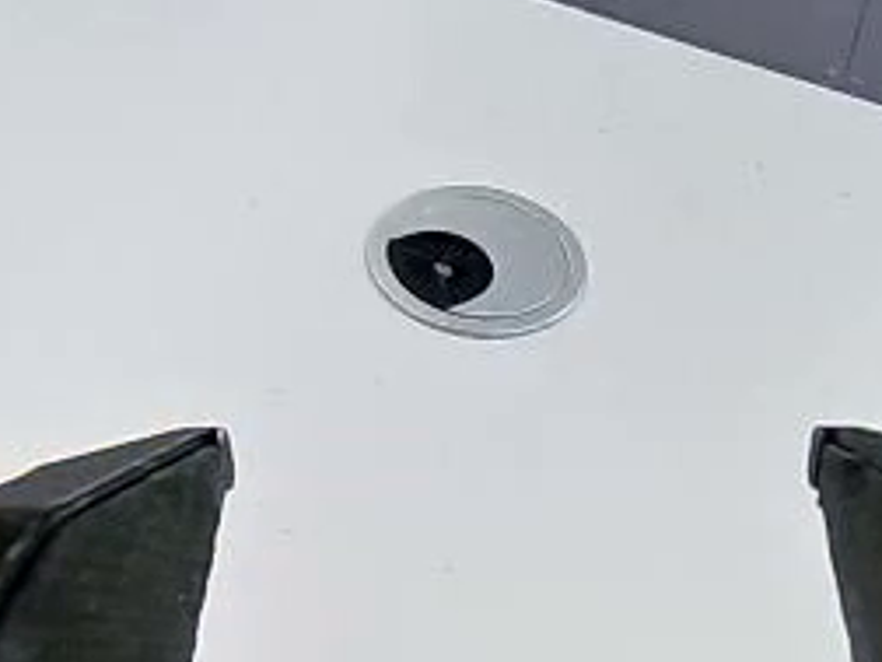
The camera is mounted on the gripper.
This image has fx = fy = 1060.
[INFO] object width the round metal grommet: 0.057 m
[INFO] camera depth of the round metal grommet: 0.284 m
